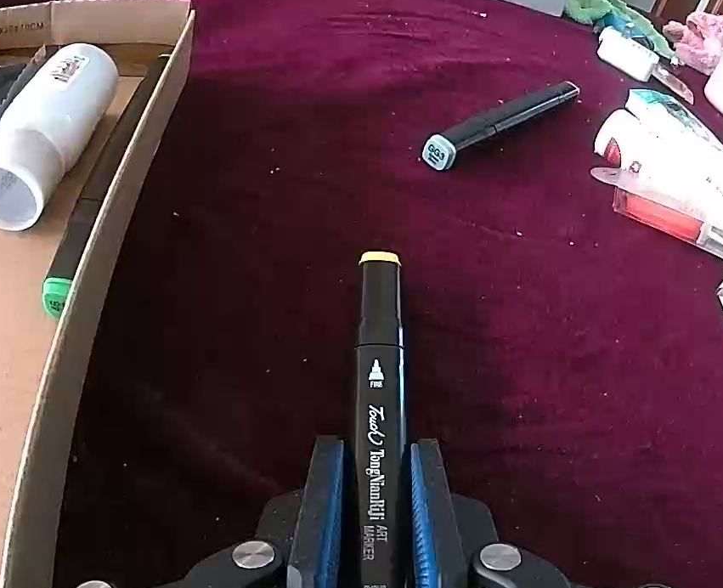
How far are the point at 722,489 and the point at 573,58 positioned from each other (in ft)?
1.09

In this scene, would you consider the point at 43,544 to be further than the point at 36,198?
No

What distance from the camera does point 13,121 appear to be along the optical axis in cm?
13.6

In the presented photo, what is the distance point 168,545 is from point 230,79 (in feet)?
0.67

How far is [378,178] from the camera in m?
0.20

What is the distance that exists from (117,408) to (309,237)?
8.2 centimetres

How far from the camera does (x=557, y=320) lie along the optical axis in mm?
169

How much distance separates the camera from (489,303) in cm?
16.8

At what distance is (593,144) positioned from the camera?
0.26 m

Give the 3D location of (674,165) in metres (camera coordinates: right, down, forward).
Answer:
(0.158, -0.068, 0.224)

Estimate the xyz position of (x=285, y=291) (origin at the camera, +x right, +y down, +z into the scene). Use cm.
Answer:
(-2.3, -0.1, 15.5)

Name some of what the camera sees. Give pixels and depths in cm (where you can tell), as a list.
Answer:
- black art marker (381, 379): 12.2 cm
- open cardboard box (112, 177)
- white bottle (42, 133): 13.9 cm

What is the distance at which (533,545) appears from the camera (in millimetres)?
117

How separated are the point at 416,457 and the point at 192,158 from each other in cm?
14.0

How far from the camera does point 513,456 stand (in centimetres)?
13.3

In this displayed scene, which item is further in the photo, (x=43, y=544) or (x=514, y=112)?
(x=514, y=112)

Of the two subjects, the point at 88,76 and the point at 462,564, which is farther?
the point at 88,76

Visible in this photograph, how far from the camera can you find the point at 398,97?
0.799 feet
